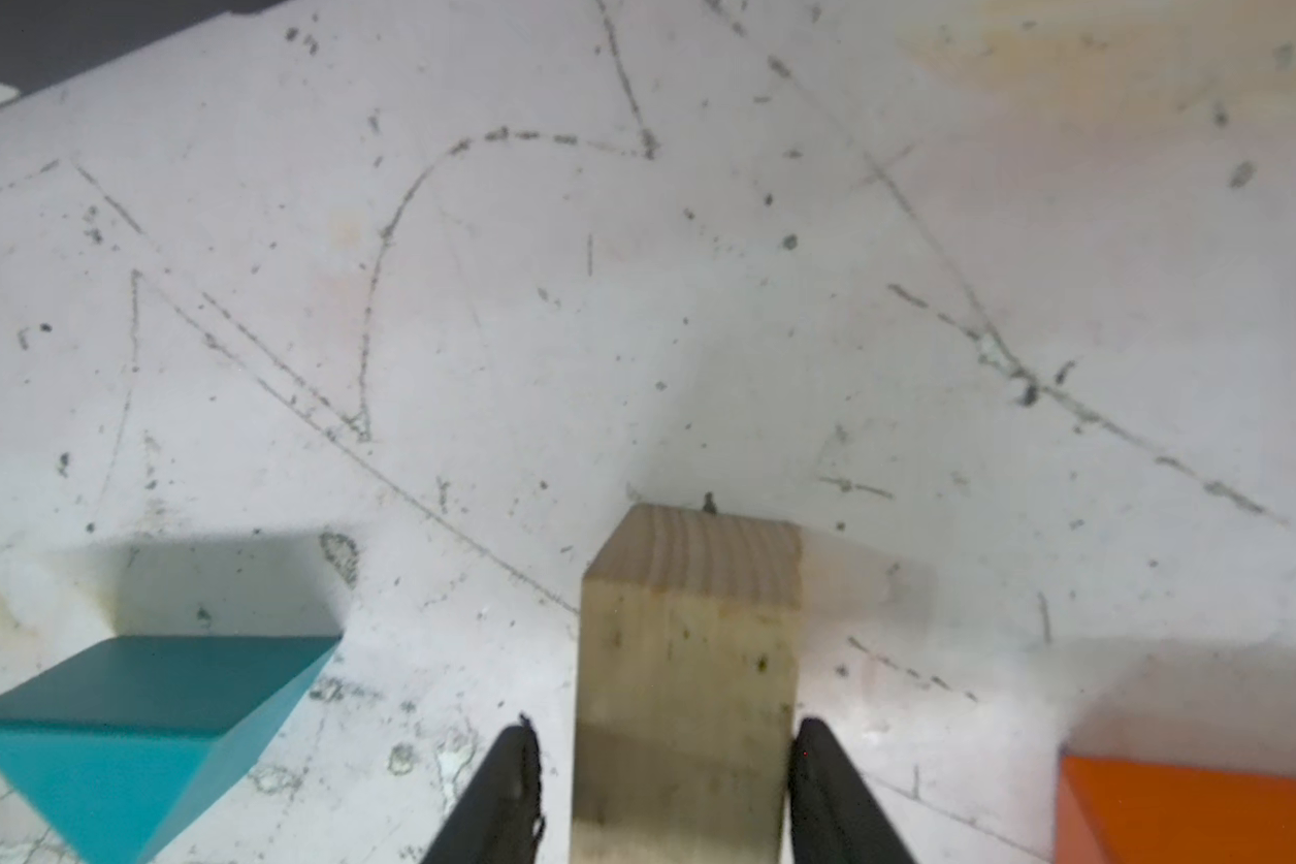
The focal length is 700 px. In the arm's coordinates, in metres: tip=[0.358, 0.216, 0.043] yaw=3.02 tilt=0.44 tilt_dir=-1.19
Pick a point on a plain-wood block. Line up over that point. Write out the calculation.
Plain-wood block: pixel (687, 725)
Where the gripper would land: (658, 765)
Error right in the picture ≈ 0.004 m
Error up in the picture ≈ 0.008 m
Picture right, in the arm's axes = (cos(yaw), sin(yaw)) = (cos(3.02), sin(3.02)) = (-0.993, 0.121)
Picture up, in the arm's axes = (-sin(yaw), cos(yaw)) = (-0.121, -0.993)
Move = error right * picture right + error up * picture up = 0.004 * (-0.993, 0.121) + 0.008 * (-0.121, -0.993) = (-0.005, -0.007) m
Goal = tip + move = (0.358, 0.216) + (-0.005, -0.007) = (0.353, 0.209) m
Distance to move = sqrt((-0.005)^2 + (-0.007)^2) = 0.009 m
Lined up already (within 0.02 m)? 0.009 < 0.02, so yes
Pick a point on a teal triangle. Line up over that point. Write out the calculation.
Teal triangle: pixel (146, 735)
Where the gripper would land: (658, 765)
Error right in the picture ≈ -0.084 m
Error up in the picture ≈ -0.006 m (measured in the arm's xy plane; from this camera angle, the point appears above the landing spot)
Picture right, in the arm's axes = (cos(yaw), sin(yaw)) = (cos(3.02), sin(3.02)) = (-0.993, 0.121)
Picture up, in the arm's axes = (-sin(yaw), cos(yaw)) = (-0.121, -0.993)
Move = error right * picture right + error up * picture up = -0.084 * (-0.993, 0.121) + (-0.006) * (-0.121, -0.993) = (0.084, -0.004) m
Goal = tip + move = (0.358, 0.216) + (0.084, -0.004) = (0.442, 0.212) m
Distance to move = sqrt(0.084^2 + (-0.004)^2) = 0.084 m
Lined up already (within 0.02 m)? 0.084 >= 0.02, so no
